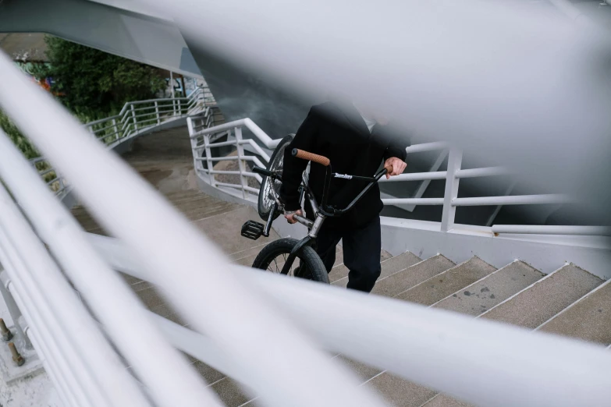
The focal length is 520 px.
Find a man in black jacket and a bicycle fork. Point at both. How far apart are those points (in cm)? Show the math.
Man in black jacket: at (346, 157), depth ≈ 339.0 cm
Bicycle fork: at (295, 253), depth ≈ 340.6 cm
Offset in the image plane ≈ 70.8 cm
Depth offset = 340.6 - 339.0 = 1.6 cm
Distance = √(offset in the image plane² + depth offset²) = √(70.8² + 1.6²) = 70.8 cm
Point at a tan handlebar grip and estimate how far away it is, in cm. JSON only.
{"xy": [310, 157], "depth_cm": 295.4}
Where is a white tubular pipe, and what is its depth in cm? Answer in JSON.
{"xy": [511, 199], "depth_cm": 383.2}
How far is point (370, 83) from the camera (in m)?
1.311
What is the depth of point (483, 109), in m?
1.245
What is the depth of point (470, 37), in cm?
124.5
